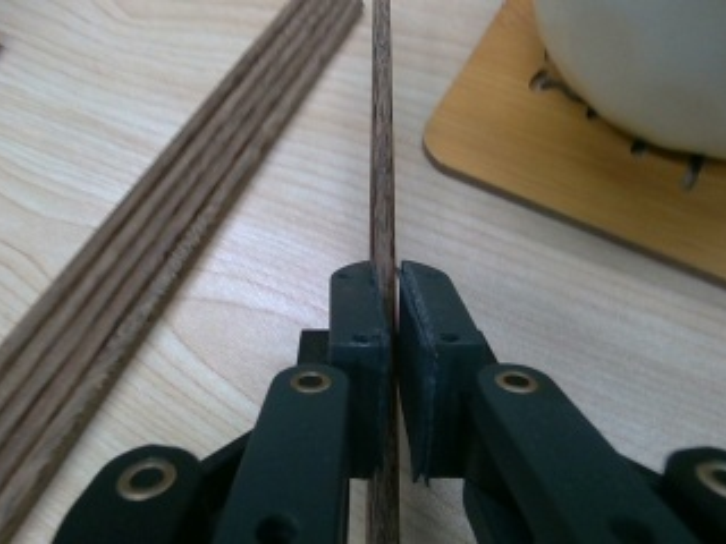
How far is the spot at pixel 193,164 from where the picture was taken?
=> 15.0cm
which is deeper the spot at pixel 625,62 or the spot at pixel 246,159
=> the spot at pixel 246,159
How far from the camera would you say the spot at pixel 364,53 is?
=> 17.0cm
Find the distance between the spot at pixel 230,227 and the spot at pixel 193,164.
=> 2.5cm
